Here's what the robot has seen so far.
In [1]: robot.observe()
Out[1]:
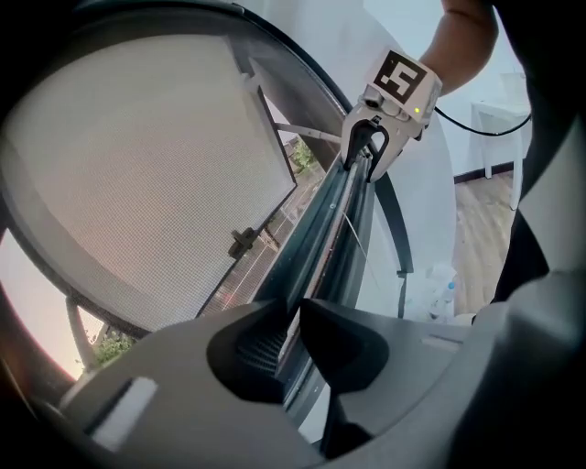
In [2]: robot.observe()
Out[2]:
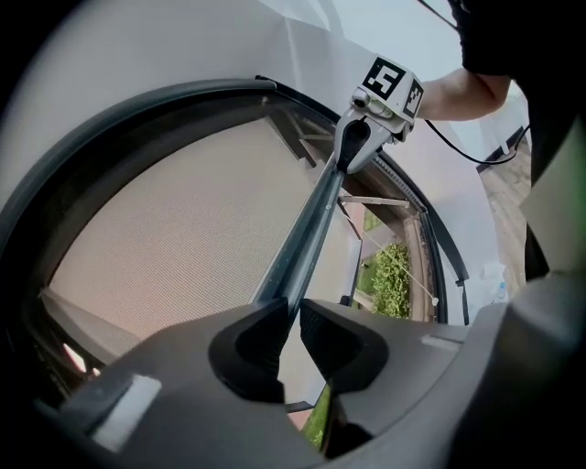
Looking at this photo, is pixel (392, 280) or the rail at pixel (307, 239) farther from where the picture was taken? Pixel (392, 280)
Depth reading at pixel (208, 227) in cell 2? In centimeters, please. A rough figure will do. 27 cm
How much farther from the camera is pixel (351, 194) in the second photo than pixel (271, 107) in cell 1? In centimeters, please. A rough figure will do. 17 cm
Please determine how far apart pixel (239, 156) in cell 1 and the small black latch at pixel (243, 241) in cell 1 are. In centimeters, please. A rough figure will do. 30 cm
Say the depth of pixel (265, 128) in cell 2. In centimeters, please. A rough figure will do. 45 cm
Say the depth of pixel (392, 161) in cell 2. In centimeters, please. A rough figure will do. 43 cm
